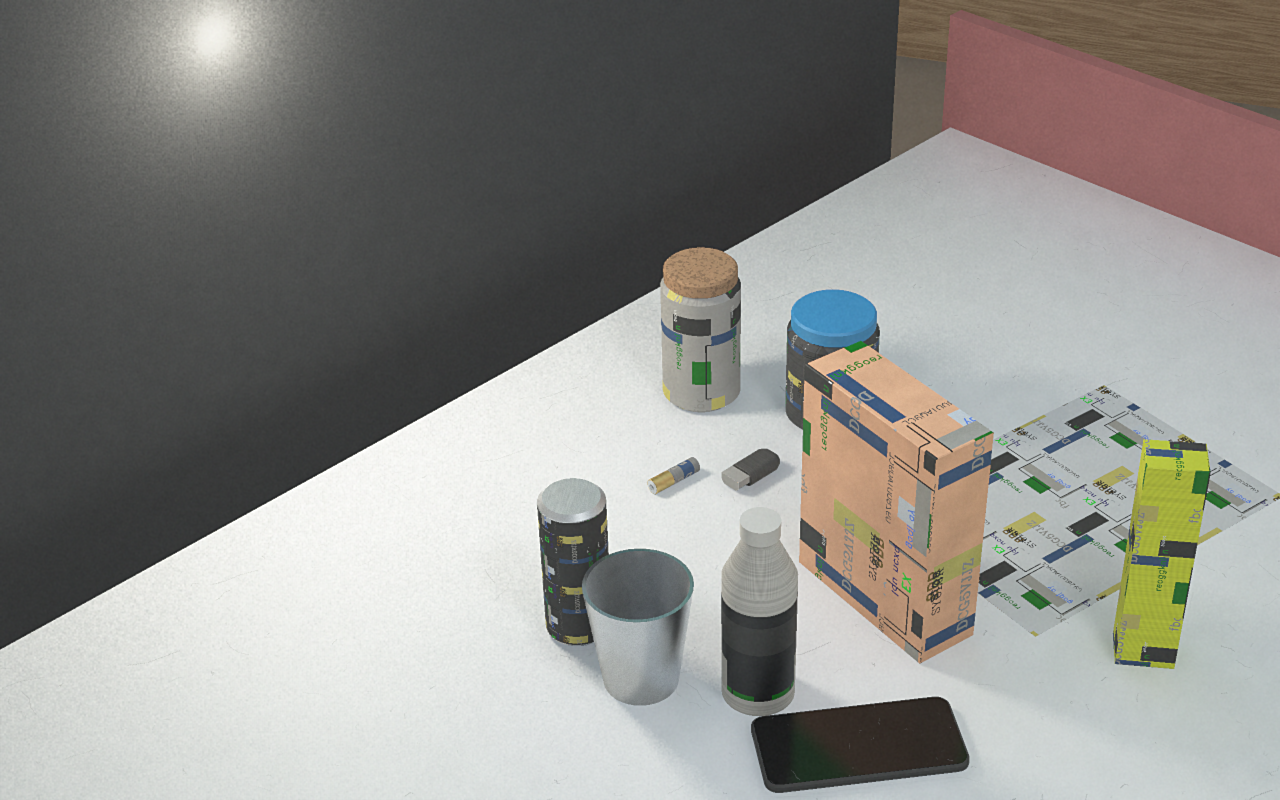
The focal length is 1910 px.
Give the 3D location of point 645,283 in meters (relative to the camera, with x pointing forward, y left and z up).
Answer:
(2.095, -0.006, 0.128)

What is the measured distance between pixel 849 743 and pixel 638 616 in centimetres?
19.4

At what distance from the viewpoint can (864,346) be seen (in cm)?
149.4

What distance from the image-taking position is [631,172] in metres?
2.00

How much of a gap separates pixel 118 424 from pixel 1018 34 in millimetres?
1064

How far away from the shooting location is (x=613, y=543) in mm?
1620

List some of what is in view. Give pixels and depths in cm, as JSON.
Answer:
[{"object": "plug", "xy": [751, 469], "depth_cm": 167.3}, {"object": "bottle", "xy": [759, 618], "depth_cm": 139.2}]

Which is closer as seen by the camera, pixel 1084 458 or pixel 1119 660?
pixel 1119 660

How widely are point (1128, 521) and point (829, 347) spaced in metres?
0.29

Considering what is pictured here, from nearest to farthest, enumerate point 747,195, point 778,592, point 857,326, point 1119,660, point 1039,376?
point 778,592
point 1119,660
point 857,326
point 1039,376
point 747,195

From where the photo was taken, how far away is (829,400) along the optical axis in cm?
146.5

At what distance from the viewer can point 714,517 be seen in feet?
5.40

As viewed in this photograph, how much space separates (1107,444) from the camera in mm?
1715

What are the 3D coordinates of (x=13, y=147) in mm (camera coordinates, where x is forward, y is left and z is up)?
(1471, 482, 194)

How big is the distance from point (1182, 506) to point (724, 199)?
85.9cm

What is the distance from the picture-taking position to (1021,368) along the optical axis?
181.6cm

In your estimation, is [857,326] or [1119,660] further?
[857,326]

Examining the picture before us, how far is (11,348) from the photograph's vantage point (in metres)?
1.54
